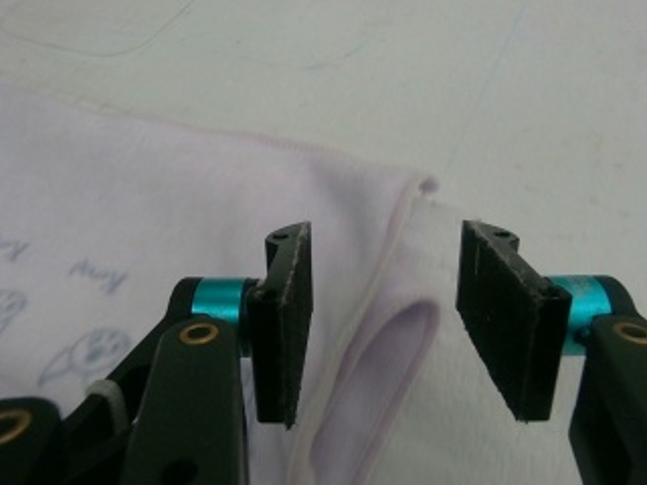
### In this image, which is closer: the surface at (69, 162) or the surface at (585, 316)?
the surface at (585, 316)

### Range to the surface at (170, 300)?
0.083 meters

### The surface at (599, 348) — depth?
0.065 meters

